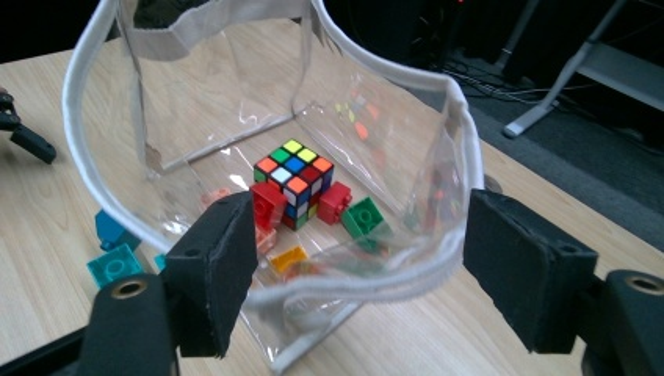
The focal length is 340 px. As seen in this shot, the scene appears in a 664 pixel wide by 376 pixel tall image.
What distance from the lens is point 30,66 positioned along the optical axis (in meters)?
0.457

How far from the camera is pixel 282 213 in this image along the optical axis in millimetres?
334

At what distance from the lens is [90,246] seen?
30.4 cm

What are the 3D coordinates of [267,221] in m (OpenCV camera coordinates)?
(-0.058, 0.030, 0.306)

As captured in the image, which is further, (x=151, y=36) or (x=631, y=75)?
(x=631, y=75)

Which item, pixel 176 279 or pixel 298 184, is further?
pixel 298 184

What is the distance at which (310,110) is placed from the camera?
447 mm

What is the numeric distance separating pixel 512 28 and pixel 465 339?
2.118 meters

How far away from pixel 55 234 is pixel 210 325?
0.331 meters

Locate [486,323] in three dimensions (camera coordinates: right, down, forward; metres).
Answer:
(0.141, 0.123, 0.308)

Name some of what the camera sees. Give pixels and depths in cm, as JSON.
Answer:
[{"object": "bag", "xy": [259, 295], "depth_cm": 11.1}, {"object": "orange brick", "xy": [288, 259], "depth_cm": 30.0}, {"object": "colour cube", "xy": [293, 182], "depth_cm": 31.0}, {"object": "green brick", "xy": [364, 218], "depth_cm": 33.9}]

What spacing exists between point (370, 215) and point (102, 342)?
11.70 inches

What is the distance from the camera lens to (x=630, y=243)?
0.397m

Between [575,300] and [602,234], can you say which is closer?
[575,300]

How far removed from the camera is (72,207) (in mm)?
328

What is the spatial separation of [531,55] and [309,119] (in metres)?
1.894

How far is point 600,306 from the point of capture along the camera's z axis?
6.2 cm

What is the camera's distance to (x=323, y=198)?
33.9 cm
